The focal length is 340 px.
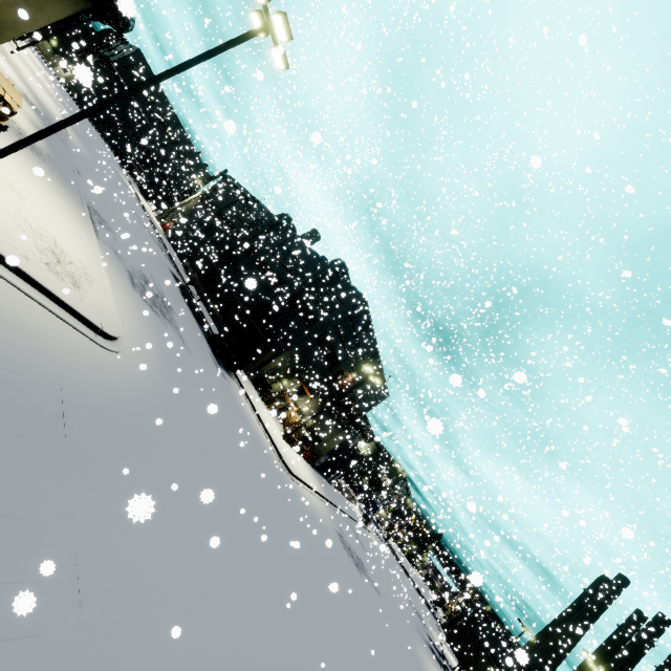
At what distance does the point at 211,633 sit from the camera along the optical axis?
635 centimetres

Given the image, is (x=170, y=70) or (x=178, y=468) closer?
(x=178, y=468)

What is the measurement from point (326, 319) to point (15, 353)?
29.7 meters

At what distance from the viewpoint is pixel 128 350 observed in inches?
445

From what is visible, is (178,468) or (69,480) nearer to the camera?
(69,480)

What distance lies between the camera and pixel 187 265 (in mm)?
34312

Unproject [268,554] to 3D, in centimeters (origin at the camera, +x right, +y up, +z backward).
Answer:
(-223, -733, -1125)

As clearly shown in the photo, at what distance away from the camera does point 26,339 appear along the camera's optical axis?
688 centimetres

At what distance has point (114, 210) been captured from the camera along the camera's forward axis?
87.1 feet

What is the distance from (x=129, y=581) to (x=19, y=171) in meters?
14.0

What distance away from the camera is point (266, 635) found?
8.02 meters

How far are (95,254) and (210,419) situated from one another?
833 centimetres

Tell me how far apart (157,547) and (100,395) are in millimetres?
3769

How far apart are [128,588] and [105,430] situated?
3.32m

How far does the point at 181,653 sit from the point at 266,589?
4579 mm

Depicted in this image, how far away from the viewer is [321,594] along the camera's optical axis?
44.2 feet

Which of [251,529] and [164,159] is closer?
[251,529]

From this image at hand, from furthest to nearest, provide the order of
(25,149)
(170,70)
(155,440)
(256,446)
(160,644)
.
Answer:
(256,446) → (25,149) → (170,70) → (155,440) → (160,644)

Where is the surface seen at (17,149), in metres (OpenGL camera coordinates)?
(-9.29, 5.43, -9.80)

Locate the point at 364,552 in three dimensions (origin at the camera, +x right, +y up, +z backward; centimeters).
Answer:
(285, -2138, -3312)

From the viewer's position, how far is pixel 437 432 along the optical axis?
3.67 m

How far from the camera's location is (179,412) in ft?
39.4

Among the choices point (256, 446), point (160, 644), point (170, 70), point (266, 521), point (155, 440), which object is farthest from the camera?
point (256, 446)
